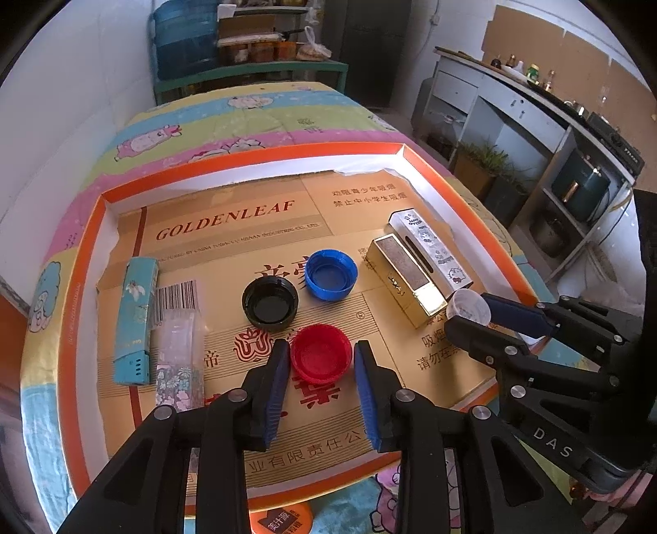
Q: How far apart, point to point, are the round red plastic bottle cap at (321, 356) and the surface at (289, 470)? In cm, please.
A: roughly 6.2 cm
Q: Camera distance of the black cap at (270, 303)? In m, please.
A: About 0.139 m.
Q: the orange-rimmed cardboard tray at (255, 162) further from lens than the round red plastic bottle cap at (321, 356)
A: Yes
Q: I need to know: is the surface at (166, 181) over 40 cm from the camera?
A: No
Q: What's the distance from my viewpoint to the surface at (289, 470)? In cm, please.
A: Depth: 9.6 cm.
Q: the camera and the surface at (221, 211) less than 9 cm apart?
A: No
